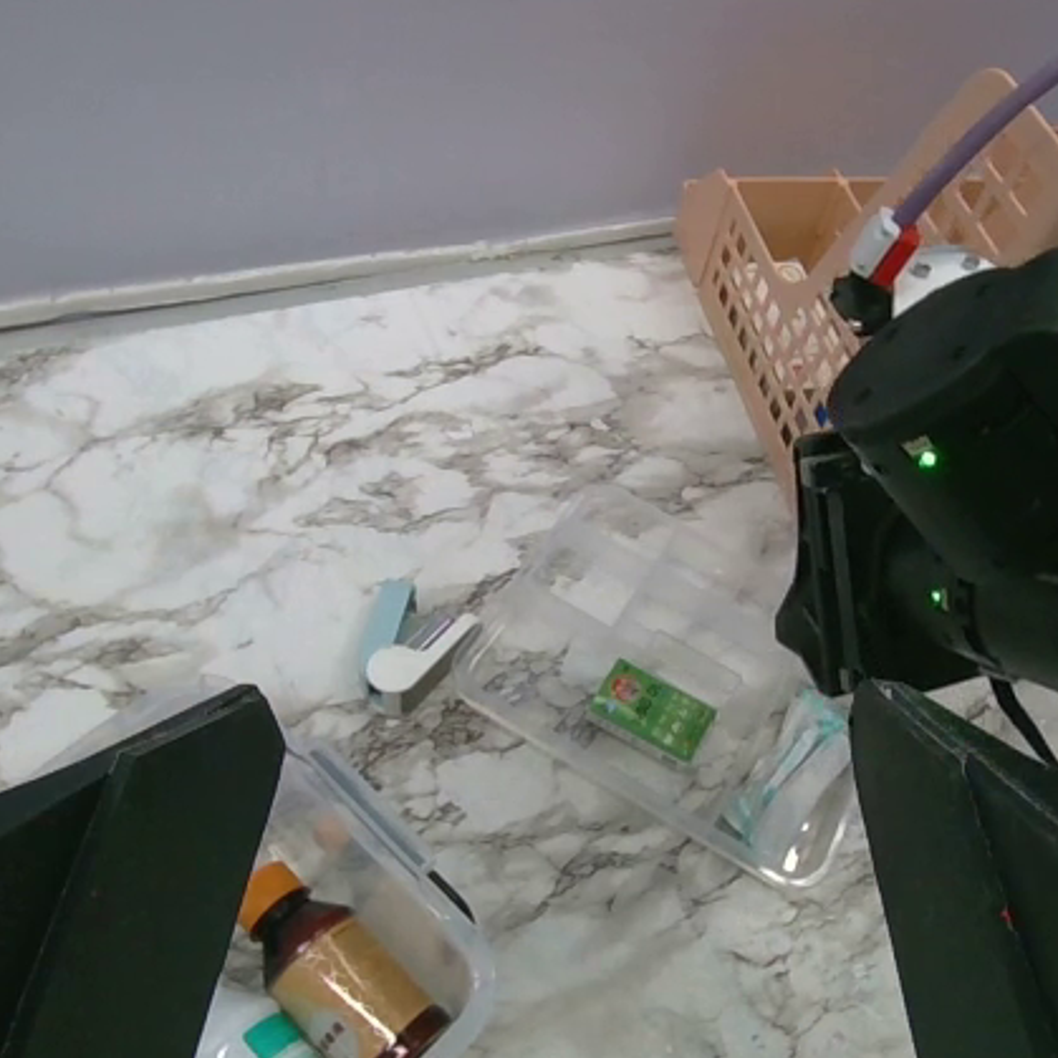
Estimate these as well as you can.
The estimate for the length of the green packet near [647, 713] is 57 millimeters.
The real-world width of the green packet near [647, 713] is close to 35 millimeters.
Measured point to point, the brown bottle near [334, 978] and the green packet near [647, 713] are 188 millimeters apart.
